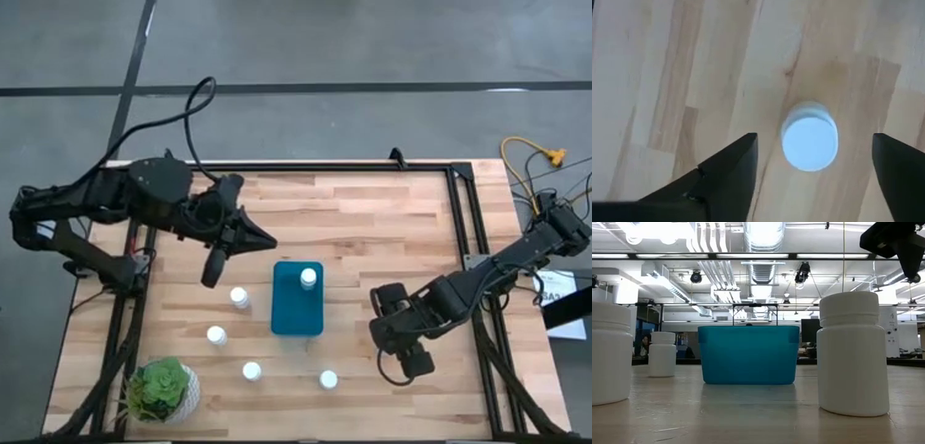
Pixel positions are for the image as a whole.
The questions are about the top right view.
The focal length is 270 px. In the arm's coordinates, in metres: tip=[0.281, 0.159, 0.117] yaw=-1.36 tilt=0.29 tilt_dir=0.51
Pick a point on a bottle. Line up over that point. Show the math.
Bottle: at (810, 134)
Where the gripper would land: (821, 124)
Error right in the picture ~ -0.007 m
Error up in the picture ~ -0.007 m
Picture right, in the arm's axes = (cos(yaw), sin(yaw)) = (cos(-1.36), sin(-1.36)) = (0.209, -0.978)
Picture up, in the arm's axes = (-sin(yaw), cos(yaw)) = (0.978, 0.209)
Move = error right * picture right + error up * picture up = -0.007 * (0.209, -0.978) + (-0.007) * (0.978, 0.209) = (-0.008, 0.005) m
New position = tip + move = (0.281, 0.159) + (-0.008, 0.005) = (0.273, 0.164) m
Length of the move = sqrt((-0.008)**2 + 0.005**2) = 0.009 m
Lined up to begin with (within 0.02 m)? 0.009 < 0.02, so yes
